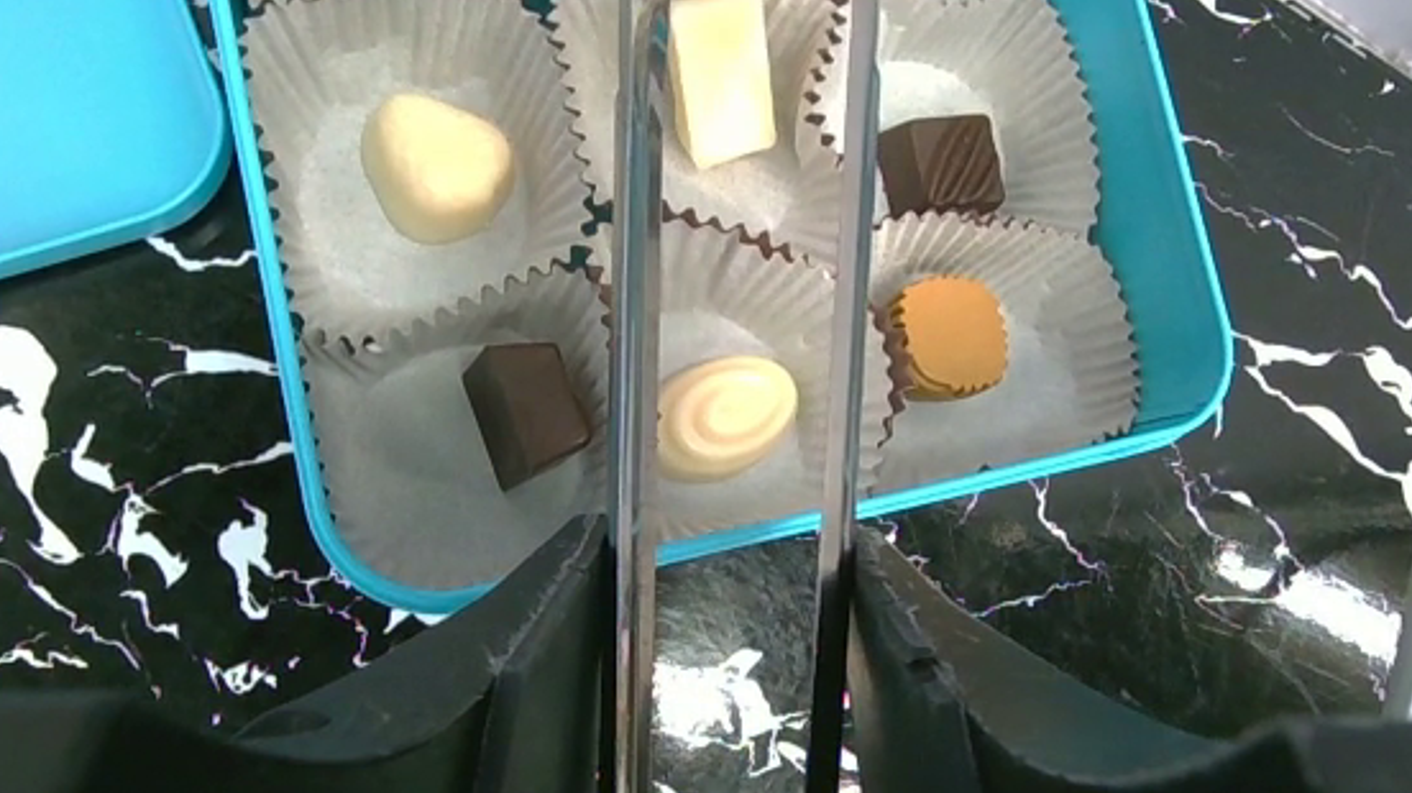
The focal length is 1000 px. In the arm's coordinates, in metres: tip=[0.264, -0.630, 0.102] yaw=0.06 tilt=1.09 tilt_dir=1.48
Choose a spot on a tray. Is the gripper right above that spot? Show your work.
Tray: at (1152, 231)
Going straight down, the gripper lands at: (684, 566)
Gap right in the image ~ 0.108 m
Gap up in the image ~ 0.078 m
Image right, in the arm's axes = (cos(yaw), sin(yaw)) = (cos(0.06), sin(0.06)) = (0.998, 0.060)
Image up, in the arm's axes = (-sin(yaw), cos(yaw)) = (-0.060, 0.998)
Move = gap right * image right + gap up * image up = 0.108 * (0.998, 0.060) + 0.078 * (-0.060, 0.998) = (0.103, 0.084) m
Goal = tip + move = (0.264, -0.630) + (0.103, 0.084) = (0.367, -0.546) m
Length of the move = sqrt(0.103**2 + 0.084**2) = 0.133 m
Lined up (within 0.02 m)? 0.133 >= 0.02, so no
